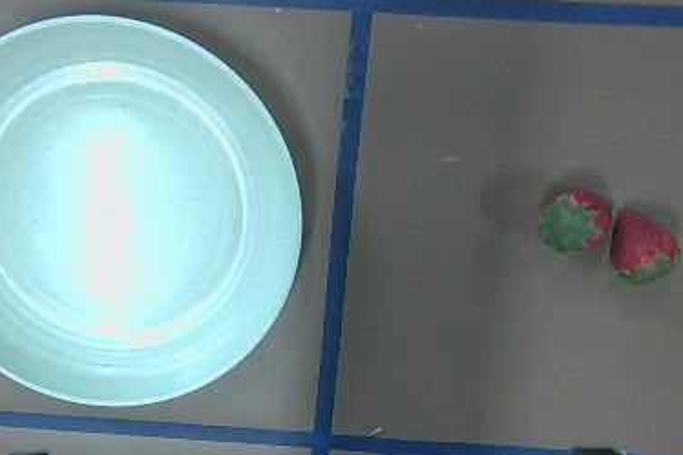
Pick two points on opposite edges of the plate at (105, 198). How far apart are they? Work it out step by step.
Physical size ≈ 19.5 cm
Edges: (103, 17), (103, 404)
Apparent size = 404 - 17 = 387 px
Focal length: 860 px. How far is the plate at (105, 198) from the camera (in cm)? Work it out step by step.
Depth = focal length · physical size / apparent size = 860 · 19.5 / 387 = 43.3 cm
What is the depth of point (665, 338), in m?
0.450
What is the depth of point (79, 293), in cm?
44.9
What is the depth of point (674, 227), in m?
0.432
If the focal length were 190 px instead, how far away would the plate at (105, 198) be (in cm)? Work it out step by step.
Depth = focal length · physical size / apparent size = 190 · 19.5 / 387 = 9.6 cm
